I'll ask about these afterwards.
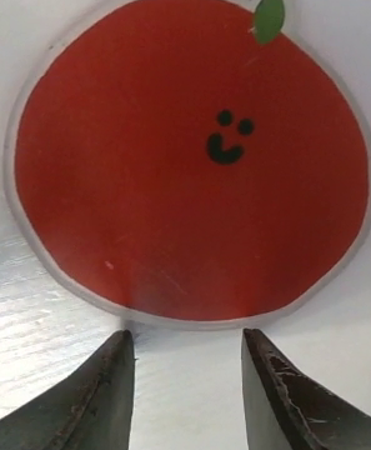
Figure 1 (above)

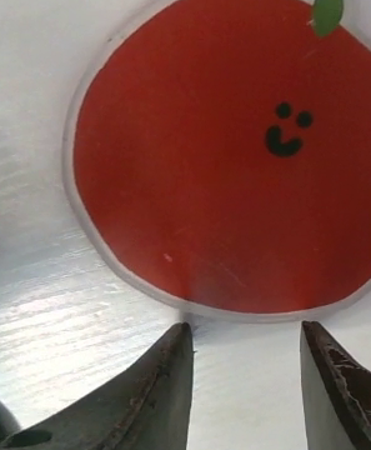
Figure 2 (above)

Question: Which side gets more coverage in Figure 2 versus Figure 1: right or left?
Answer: left

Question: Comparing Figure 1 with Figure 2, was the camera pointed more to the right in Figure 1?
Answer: yes

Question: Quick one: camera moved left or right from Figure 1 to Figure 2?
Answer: left

